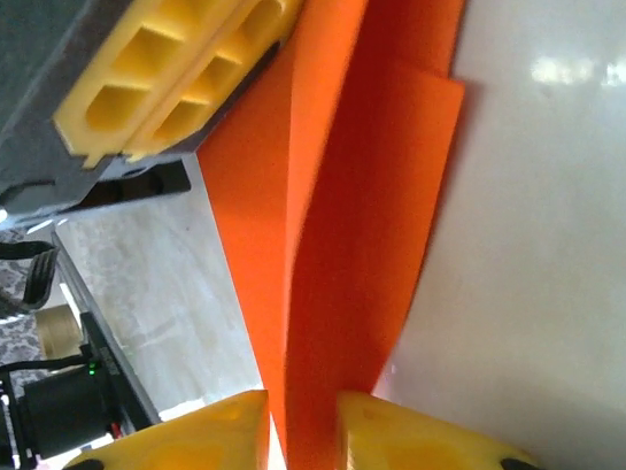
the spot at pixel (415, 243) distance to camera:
3 inches.
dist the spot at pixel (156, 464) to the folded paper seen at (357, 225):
2 inches.
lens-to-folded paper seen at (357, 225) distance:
3 inches.
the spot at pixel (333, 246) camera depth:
3 inches.
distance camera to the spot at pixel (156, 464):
3 inches.
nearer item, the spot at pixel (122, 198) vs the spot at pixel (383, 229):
The spot at pixel (383, 229).
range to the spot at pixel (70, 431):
13 inches.
